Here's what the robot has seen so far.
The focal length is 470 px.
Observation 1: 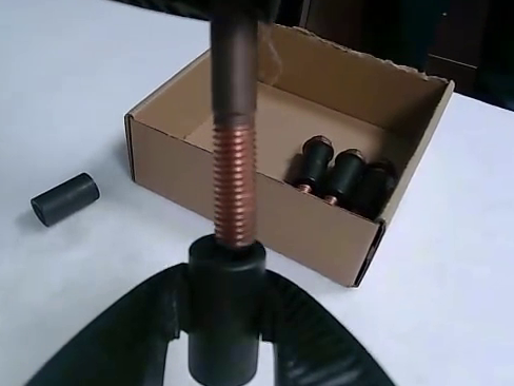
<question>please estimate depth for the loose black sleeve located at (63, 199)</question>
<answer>Around 0.265 m</answer>
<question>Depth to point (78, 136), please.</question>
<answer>Around 0.324 m</answer>
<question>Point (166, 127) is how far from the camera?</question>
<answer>Around 0.303 m</answer>
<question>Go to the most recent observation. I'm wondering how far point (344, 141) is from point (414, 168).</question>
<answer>Around 0.087 m</answer>
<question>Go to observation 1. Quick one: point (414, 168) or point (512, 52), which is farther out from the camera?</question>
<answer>Point (512, 52)</answer>
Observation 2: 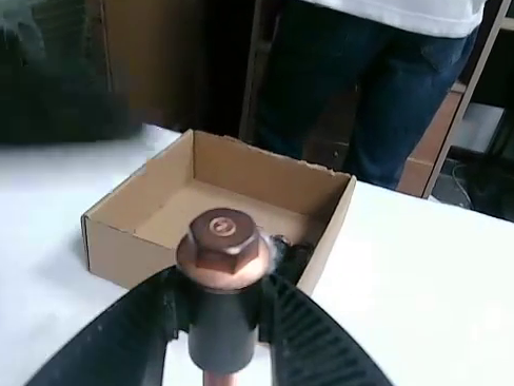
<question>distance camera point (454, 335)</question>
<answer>Around 0.340 m</answer>
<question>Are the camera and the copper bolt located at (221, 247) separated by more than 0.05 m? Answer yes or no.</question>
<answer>Yes</answer>
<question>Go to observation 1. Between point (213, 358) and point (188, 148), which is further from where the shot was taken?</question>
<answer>Point (188, 148)</answer>
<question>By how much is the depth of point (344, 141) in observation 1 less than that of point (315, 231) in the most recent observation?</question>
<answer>0.066 m</answer>
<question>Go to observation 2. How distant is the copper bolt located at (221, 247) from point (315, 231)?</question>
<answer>Around 0.308 m</answer>
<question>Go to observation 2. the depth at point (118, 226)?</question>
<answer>Around 0.365 m</answer>
